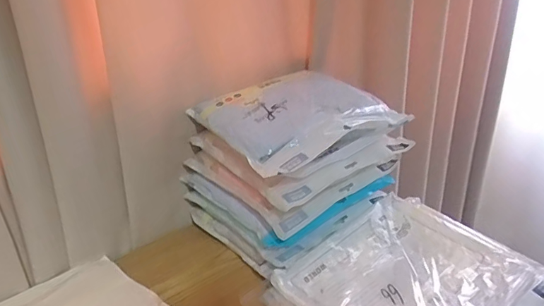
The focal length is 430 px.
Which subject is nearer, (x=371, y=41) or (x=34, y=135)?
(x=34, y=135)

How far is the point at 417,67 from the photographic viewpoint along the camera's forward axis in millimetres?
931

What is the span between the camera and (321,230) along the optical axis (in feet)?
2.345

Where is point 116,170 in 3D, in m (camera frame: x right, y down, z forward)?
(-0.247, 0.029, 0.691)

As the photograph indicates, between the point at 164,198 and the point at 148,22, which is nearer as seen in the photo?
the point at 148,22

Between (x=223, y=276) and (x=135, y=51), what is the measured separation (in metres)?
0.371

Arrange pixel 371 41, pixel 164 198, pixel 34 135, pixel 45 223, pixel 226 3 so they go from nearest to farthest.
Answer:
pixel 34 135 → pixel 45 223 → pixel 226 3 → pixel 164 198 → pixel 371 41

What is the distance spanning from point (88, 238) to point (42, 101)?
0.812 ft

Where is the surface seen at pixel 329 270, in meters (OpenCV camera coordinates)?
(0.084, 0.172, 0.634)

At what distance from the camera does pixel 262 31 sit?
0.786m

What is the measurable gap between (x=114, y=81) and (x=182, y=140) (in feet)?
0.572

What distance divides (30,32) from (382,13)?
23.89 inches

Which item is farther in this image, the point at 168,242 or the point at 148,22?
the point at 168,242

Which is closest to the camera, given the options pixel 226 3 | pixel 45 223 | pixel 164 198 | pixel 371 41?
pixel 45 223

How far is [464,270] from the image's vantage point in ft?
2.047

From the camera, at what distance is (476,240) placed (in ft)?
2.186

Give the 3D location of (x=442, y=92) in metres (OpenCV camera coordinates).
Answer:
(0.373, -0.132, 0.949)

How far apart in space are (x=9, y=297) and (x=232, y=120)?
427mm

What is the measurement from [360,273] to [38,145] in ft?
1.588

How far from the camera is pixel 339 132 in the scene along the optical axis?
60.1cm

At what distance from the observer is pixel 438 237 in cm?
68.8

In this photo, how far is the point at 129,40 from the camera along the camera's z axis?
61.8 cm

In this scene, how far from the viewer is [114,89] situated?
0.627 meters
